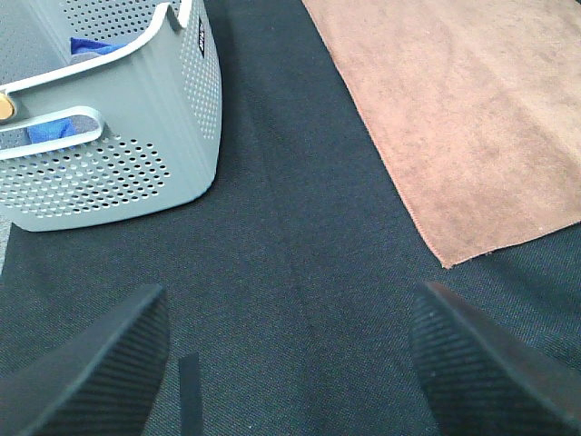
Input: distance camera the surface at (245, 113)
Output: approx. 21.3 inches
Input: Could you figure out which of the surface at (421, 33) and the surface at (195, 122) is farther away?
Output: the surface at (421, 33)
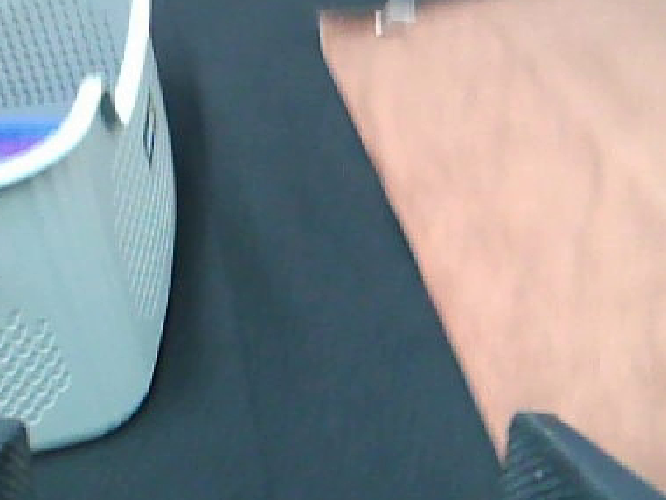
Input: distance camera the surface at (263, 62)
Output: approx. 29.3 inches
Input: Could you figure out which of the surface at (464, 331) and the surface at (617, 49) is farther away?
Output: the surface at (617, 49)
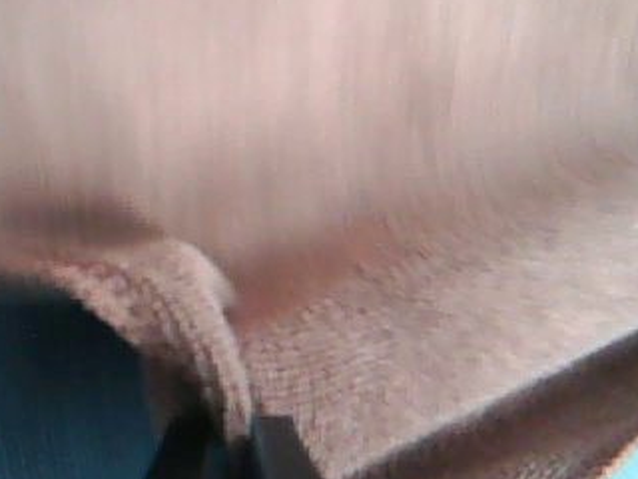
Input: distance camera the surface at (158, 122)
Output: approx. 6.4 inches
